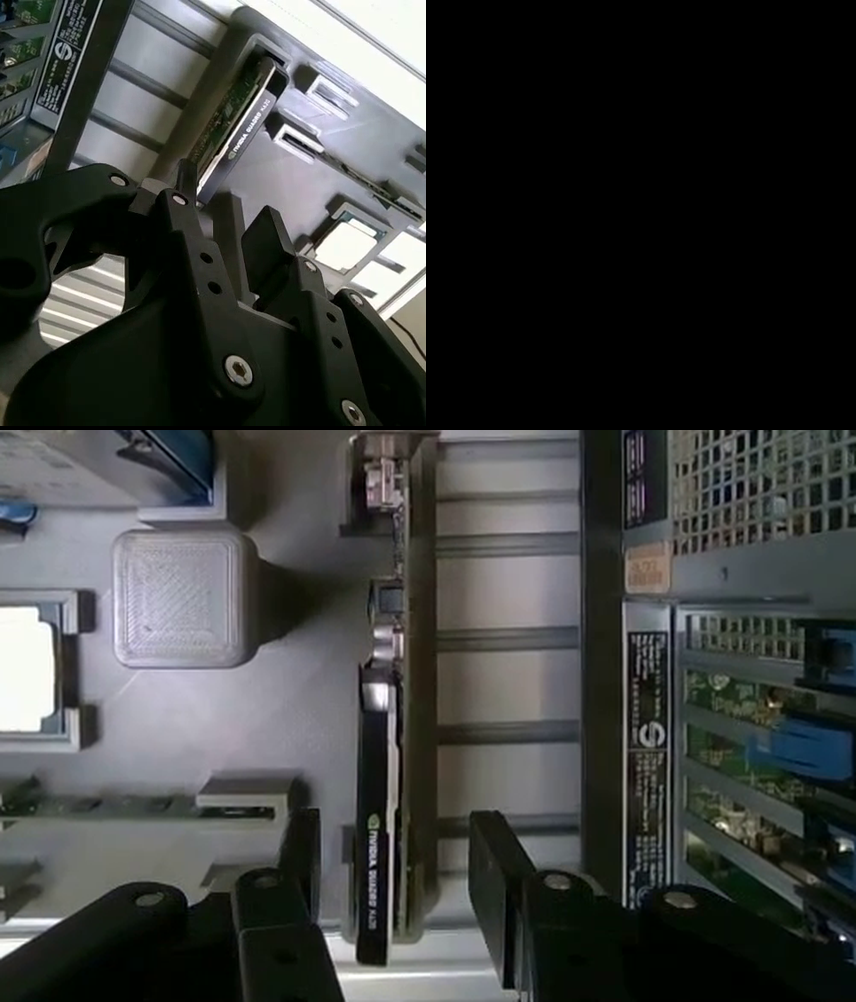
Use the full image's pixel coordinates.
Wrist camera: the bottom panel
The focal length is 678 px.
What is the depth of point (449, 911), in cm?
28.6
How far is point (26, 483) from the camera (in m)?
0.228
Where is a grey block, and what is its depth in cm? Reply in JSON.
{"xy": [182, 595], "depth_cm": 13.8}
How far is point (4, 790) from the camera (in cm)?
26.3
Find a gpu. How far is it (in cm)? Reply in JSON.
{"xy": [400, 862], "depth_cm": 20.6}
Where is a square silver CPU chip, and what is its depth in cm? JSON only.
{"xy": [4, 675], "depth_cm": 26.5}
